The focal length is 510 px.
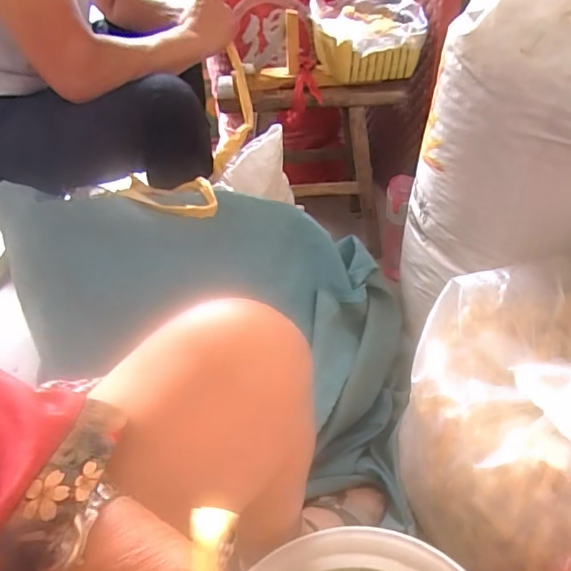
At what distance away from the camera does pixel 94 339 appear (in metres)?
0.792

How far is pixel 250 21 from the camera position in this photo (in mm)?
1071

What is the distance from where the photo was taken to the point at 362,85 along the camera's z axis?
3.185 feet

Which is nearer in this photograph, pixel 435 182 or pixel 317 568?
pixel 317 568

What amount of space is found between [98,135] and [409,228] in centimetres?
49.8

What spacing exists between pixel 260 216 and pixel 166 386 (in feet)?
1.457

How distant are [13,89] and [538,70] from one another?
0.727 meters

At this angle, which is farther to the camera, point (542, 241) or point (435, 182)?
point (435, 182)

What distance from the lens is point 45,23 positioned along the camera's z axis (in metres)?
0.708

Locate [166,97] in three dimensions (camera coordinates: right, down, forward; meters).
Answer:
(-0.167, -0.269, 0.768)

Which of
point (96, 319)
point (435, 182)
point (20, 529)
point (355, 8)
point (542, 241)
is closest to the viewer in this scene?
point (20, 529)

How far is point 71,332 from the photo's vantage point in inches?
31.05

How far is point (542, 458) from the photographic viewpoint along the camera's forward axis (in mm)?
436

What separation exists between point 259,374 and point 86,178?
0.633m

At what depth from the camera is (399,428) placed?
71.5 cm

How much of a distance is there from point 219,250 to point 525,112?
0.410m

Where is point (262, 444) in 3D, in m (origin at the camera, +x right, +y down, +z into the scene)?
(-0.015, 0.107, 0.339)

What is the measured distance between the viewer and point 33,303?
0.776 m

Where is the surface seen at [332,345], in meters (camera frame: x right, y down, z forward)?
(0.072, 0.090, 0.747)

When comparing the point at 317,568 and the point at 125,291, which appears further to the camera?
the point at 125,291

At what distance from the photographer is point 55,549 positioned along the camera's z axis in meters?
0.254

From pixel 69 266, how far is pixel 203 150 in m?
0.266

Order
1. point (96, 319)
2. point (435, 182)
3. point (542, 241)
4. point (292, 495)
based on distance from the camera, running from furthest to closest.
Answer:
point (96, 319), point (435, 182), point (542, 241), point (292, 495)
